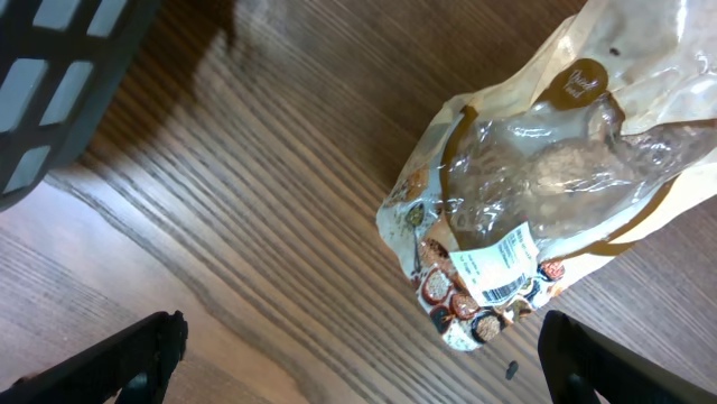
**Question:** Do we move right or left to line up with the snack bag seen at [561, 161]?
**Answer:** right

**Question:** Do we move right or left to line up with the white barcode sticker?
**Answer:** right

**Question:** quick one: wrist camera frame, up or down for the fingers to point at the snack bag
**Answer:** up

